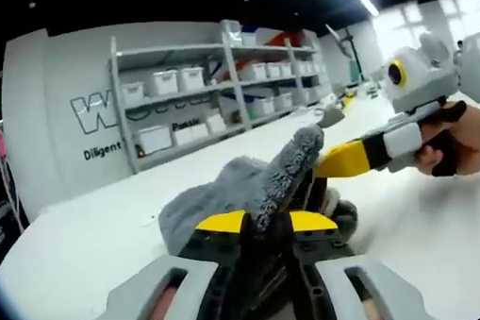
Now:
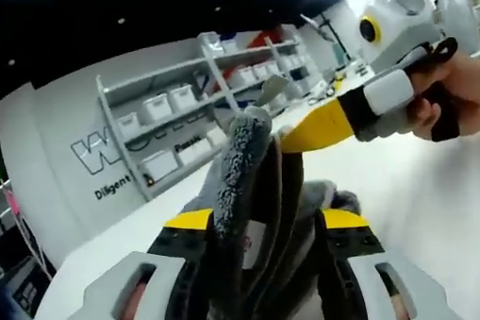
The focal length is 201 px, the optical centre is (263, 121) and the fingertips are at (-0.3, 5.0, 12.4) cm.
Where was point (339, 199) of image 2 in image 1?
[341, 208]
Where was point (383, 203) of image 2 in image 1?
[372, 215]
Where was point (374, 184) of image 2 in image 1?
[369, 197]
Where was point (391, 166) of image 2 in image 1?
[388, 186]
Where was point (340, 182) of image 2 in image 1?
[343, 192]
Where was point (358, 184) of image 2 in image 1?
[357, 196]
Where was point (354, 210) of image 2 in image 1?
[353, 220]
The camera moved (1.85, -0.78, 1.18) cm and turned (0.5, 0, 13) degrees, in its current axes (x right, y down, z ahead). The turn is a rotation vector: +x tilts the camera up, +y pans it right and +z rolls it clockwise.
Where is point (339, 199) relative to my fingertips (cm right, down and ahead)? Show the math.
Same point in image 1: (341, 208)
Lens distortion: too large to triangulate
Depth ≈ 16.8 cm
Right of the camera ≈ 7.2 cm
Down from the camera ≈ 7.3 cm
Offset = (right, down, depth) − fingertips = (7.2, 7.3, 16.8) − (-0.3, 5.0, 12.4) = (7.5, 2.3, 4.4) cm
Would closing now pinch that exact spot? no
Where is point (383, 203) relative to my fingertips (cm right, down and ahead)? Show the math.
Same point in image 1: (372, 215)
Lens distortion: too large to triangulate
Depth ≈ 15.6 cm
Right of the camera ≈ 11.6 cm
Down from the camera ≈ 7.9 cm
Offset = (right, down, depth) − fingertips = (11.6, 7.9, 15.6) − (-0.3, 5.0, 12.4) = (11.9, 2.9, 3.2) cm
Would closing now pinch that exact spot? no
